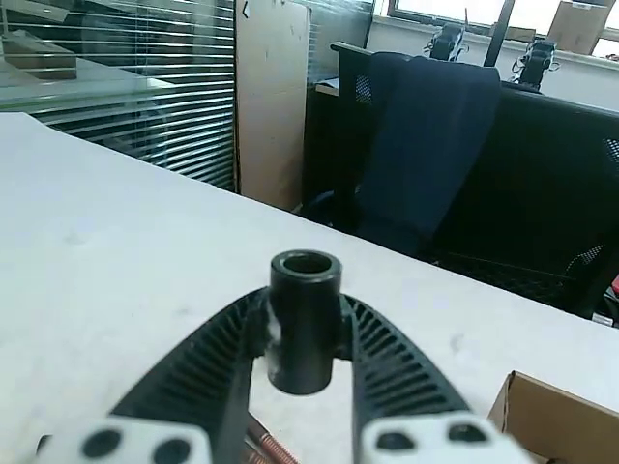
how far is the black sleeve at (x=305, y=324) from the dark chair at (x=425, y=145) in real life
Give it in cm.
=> 50.1 cm
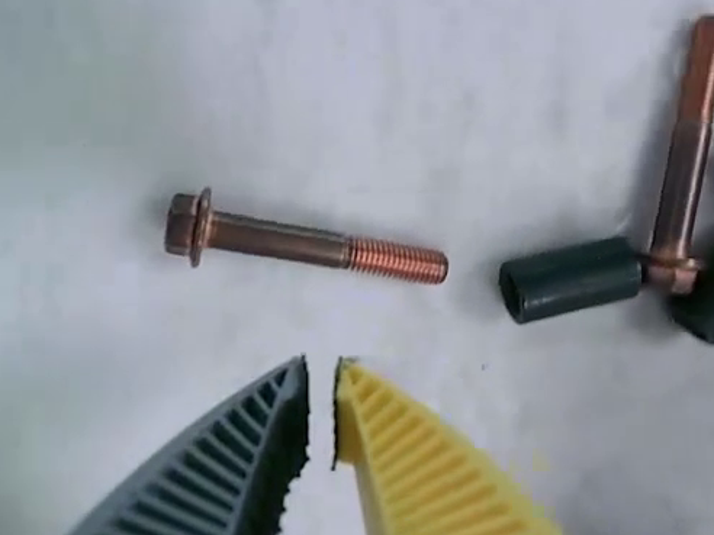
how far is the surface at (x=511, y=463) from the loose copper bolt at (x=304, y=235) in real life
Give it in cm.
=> 9.7 cm
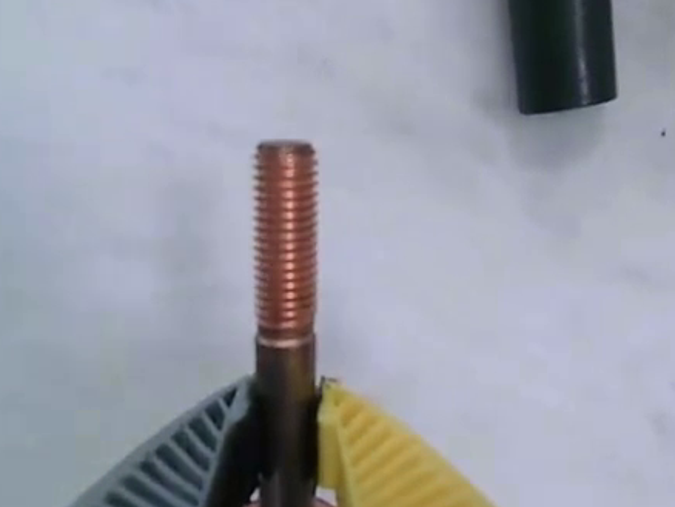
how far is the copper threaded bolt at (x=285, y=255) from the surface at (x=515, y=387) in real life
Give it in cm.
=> 8.2 cm
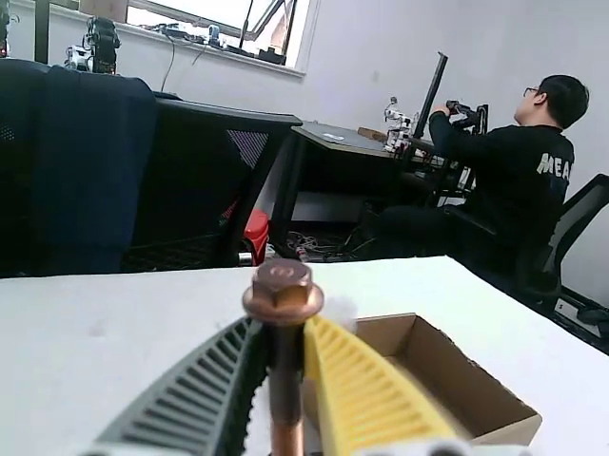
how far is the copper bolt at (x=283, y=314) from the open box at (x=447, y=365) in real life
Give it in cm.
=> 40.1 cm
